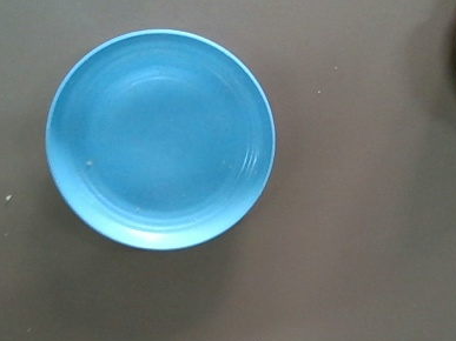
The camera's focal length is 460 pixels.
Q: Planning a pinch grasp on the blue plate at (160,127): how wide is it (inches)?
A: approximately 7.7 inches
